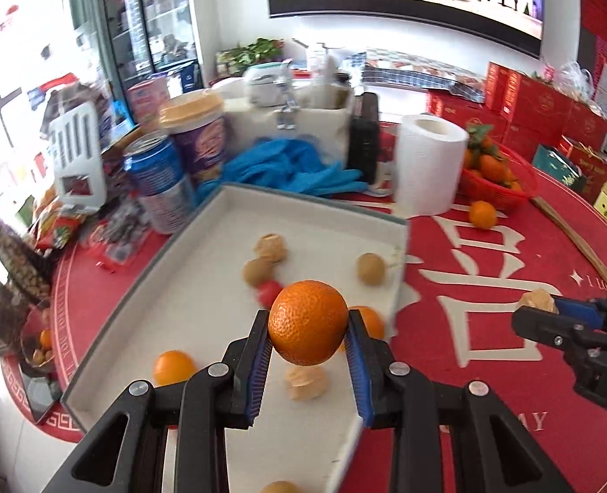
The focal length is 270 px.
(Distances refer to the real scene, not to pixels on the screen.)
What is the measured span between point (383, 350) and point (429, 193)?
234 millimetres

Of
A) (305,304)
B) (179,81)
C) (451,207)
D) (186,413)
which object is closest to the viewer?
(186,413)

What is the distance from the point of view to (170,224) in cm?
27.8

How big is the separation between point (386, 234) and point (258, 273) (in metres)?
0.127

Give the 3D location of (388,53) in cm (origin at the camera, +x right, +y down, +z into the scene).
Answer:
(52.8, -121.5, 131.9)

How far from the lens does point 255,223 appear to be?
292mm

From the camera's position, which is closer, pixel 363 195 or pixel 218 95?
pixel 218 95

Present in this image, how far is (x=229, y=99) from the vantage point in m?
0.329

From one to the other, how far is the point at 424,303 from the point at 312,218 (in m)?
0.139

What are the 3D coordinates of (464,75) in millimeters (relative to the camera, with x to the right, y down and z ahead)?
(960, -1032, 1164)

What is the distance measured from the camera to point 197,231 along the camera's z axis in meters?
0.269

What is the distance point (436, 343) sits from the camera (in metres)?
0.188

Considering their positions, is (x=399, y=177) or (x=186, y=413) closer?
(x=186, y=413)

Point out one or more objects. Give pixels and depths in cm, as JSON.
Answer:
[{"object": "orange tangerine", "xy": [308, 322], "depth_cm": 9.6}, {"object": "white tray", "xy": [323, 210], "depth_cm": 26.6}]

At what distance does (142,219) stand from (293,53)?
178.2 cm

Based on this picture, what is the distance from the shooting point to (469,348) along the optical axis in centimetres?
18.1

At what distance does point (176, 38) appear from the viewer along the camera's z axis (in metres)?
1.381

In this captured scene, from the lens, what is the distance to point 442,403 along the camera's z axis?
0.207ft
